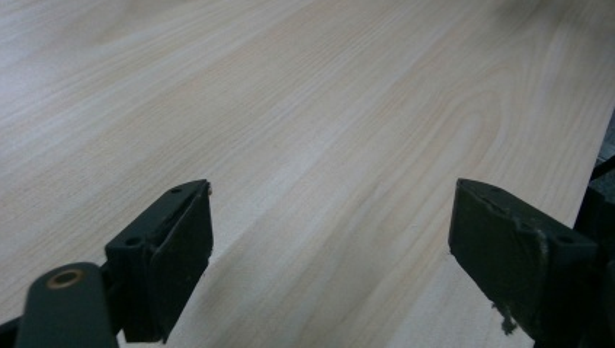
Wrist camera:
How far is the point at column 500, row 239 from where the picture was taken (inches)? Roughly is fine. 3 in
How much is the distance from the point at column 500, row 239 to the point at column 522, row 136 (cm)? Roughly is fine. 13 cm
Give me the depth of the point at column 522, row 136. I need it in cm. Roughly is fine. 17 cm
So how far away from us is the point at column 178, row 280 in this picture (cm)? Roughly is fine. 7 cm
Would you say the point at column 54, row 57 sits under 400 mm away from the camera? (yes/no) Yes
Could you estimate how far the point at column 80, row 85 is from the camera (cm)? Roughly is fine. 15 cm
